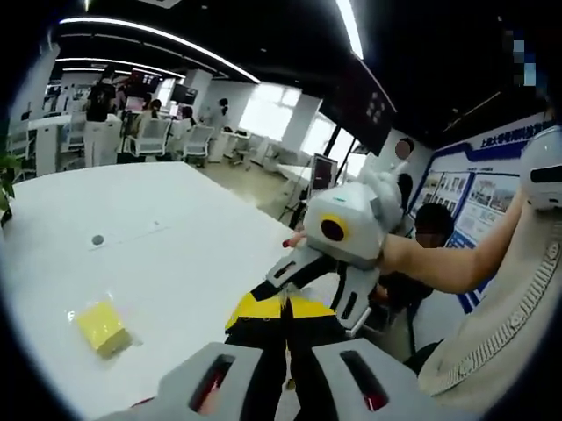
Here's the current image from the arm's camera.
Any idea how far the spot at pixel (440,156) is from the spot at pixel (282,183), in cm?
approx. 382.2 cm
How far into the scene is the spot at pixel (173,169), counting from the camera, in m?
approx. 0.907 m
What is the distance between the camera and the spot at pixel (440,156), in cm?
approx. 276.0 cm
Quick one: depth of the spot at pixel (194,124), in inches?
approx. 94.4 in
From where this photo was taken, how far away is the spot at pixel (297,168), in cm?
approx. 260.5 cm
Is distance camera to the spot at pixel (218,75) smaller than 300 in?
yep
